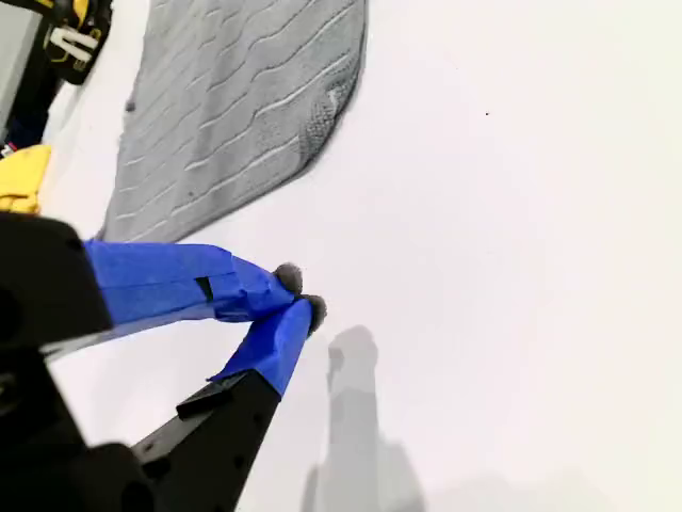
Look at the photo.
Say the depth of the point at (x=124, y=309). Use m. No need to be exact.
0.08 metres

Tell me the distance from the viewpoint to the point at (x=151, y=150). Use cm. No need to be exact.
35 centimetres

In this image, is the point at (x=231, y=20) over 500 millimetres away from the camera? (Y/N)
N

